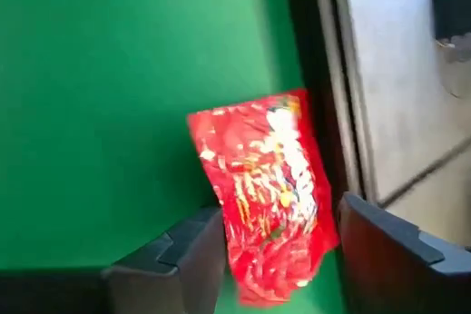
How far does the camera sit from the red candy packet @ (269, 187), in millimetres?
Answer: 101 mm
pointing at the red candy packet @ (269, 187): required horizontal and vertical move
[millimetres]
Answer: left 7 mm, up 11 mm
